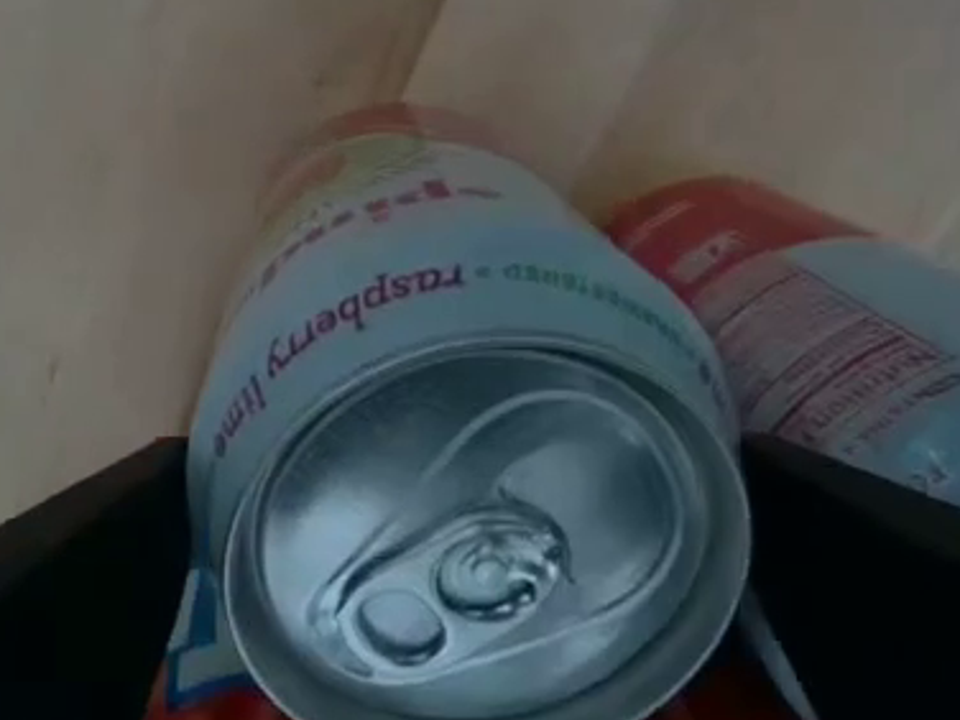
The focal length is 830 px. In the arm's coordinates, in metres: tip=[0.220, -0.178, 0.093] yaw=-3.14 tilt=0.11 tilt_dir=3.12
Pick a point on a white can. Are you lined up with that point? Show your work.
White can: pixel (465, 478)
Where the gripper would land: (454, 478)
Error right in the image ≈ -0.002 m
Error up in the image ≈ 0.010 m
Image right, in the arm's axes = (cos(yaw), sin(yaw)) = (cos(-3.14), sin(-3.14)) = (-1.000, -0.002)
Image up, in the arm's axes = (-sin(yaw), cos(yaw)) = (0.002, -1.000)
Move = error right × image right + error up × image up = -0.002 × (-1.000, -0.002) + 0.010 × (0.002, -1.000) = (0.002, -0.010) m
New position = tip + move = (0.220, -0.178) + (0.002, -0.010) = (0.222, -0.188) m
Length of the move = √(0.002² + (-0.010)²) = 0.010 m
Lined up (within 0.02 m)? 0.010 < 0.02, so yes
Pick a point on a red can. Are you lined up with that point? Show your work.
Red can: pixel (836, 351)
Where the gripper would land: (454, 478)
Error right in the image ≈ 0.055 m
Error up in the image ≈ 0.014 m
Image right, in the arm's axes = (cos(yaw), sin(yaw)) = (cos(-3.14), sin(-3.14)) = (-1.000, -0.002)
Image up, in the arm's axes = (-sin(yaw), cos(yaw)) = (0.002, -1.000)
Move = error right × image right + error up × image up = 0.055 × (-1.000, -0.002) + 0.014 × (0.002, -1.000) = (-0.055, -0.014) m
New position = tip + move = (0.220, -0.178) + (-0.055, -0.014) = (0.165, -0.192) m
Length of the move = √((-0.055)² + (-0.014)²) = 0.057 m
Lined up (within 0.02 m)? 0.057 ≥ 0.02, so no
